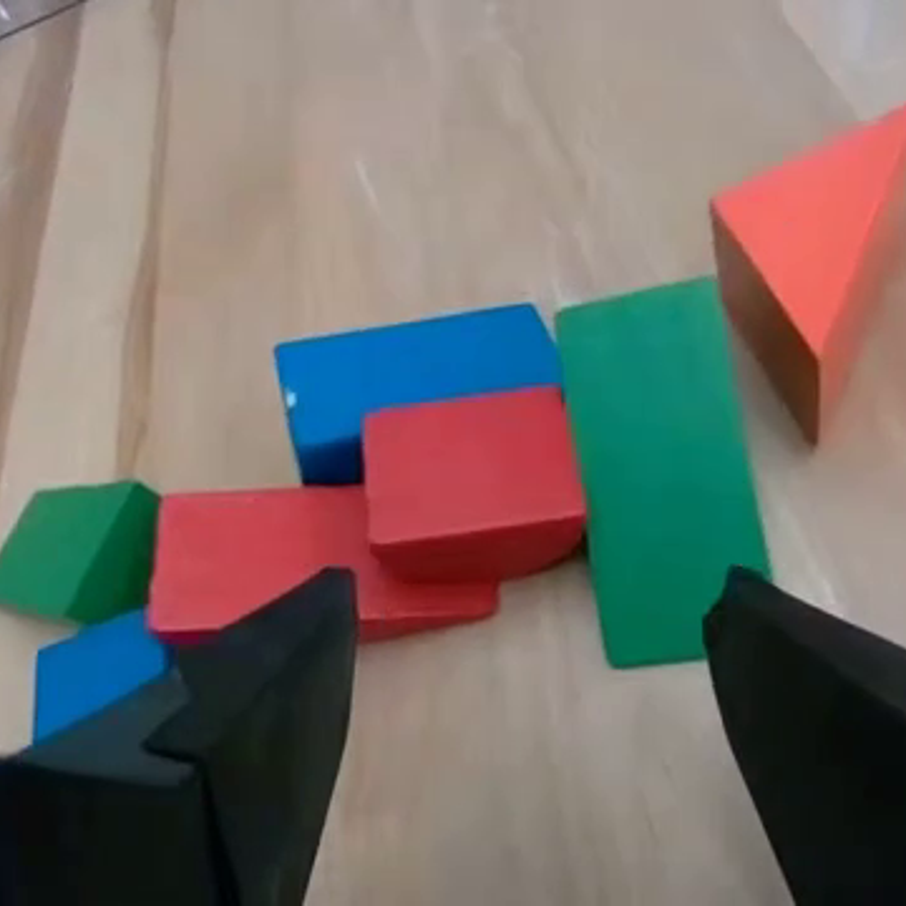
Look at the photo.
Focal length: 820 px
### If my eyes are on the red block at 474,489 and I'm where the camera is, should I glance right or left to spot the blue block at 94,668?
left

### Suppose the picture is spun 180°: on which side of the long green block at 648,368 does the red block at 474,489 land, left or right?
right

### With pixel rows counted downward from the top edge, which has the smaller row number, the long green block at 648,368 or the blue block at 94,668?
the long green block

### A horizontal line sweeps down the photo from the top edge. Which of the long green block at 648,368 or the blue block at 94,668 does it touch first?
the long green block

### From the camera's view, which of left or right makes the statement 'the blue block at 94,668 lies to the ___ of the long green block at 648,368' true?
left

